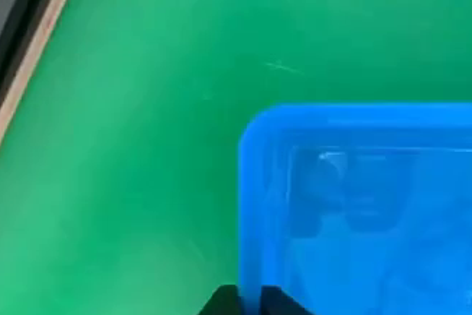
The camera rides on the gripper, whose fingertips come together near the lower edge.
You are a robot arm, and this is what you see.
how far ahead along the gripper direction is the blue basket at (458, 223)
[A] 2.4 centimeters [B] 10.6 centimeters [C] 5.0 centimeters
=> A
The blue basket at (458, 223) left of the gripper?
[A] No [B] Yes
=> A
